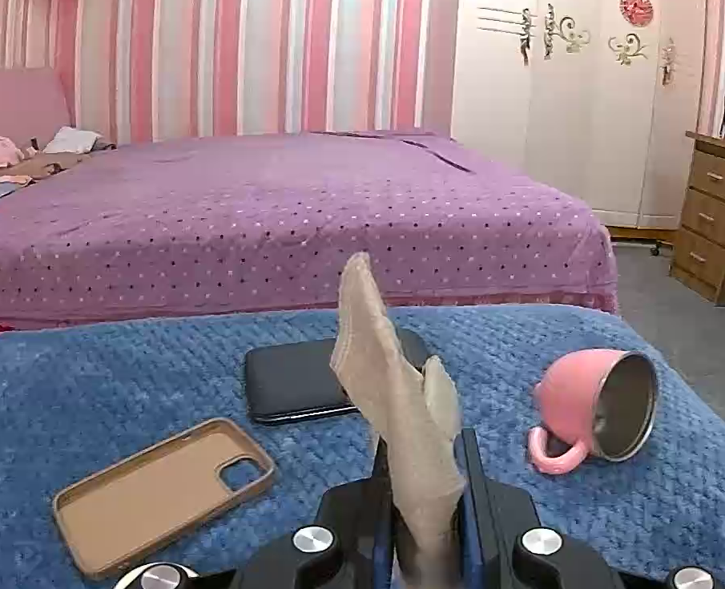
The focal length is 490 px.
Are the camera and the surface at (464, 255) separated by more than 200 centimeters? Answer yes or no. no
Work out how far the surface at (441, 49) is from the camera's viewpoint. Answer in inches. ~92.8 inches
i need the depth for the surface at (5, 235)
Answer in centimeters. ~94.6 centimeters
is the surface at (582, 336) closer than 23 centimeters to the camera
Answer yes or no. no
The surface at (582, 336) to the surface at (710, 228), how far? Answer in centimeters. ~192.8 centimeters
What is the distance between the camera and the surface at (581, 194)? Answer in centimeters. ~244.3 centimeters
